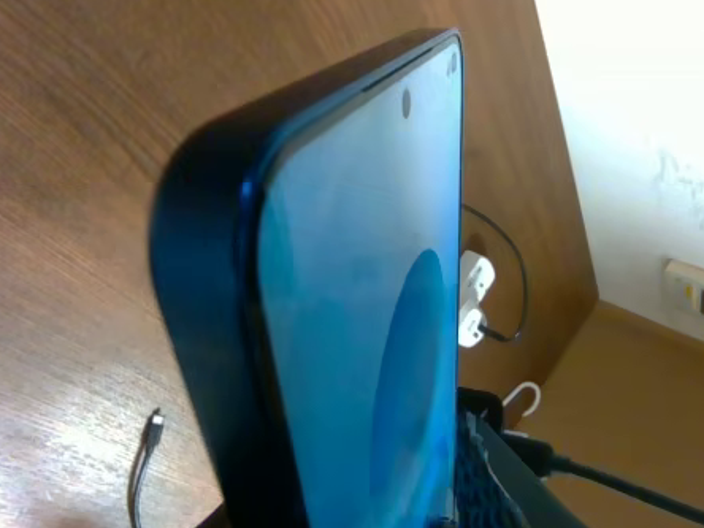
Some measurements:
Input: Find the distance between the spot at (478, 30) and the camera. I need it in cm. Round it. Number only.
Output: 50
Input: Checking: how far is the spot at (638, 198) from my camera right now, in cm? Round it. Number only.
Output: 69
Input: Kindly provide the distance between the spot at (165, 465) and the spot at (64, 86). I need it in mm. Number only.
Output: 307
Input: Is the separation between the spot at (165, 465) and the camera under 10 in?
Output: No.
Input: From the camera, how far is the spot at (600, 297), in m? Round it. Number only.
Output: 1.00
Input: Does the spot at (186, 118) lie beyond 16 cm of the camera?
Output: Yes.
